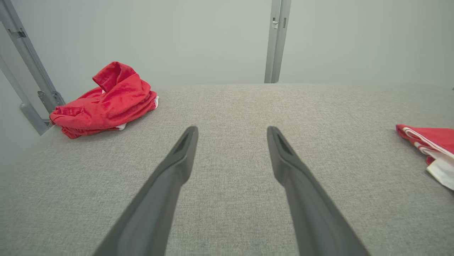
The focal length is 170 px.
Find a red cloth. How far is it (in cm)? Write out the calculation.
Location: (100, 111)
Edges: (69, 137), (140, 78)
Apparent span = sqrt((140 - 69)^2 + (137 - 78)^2) = 92 px
Physical span: about 14.7 cm
Depth = focal length * physical span / apparent span = 170 * 14.7 / 92 = 27.2 cm
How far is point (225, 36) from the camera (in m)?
0.626
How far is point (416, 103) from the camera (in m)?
0.341
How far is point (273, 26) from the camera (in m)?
0.620
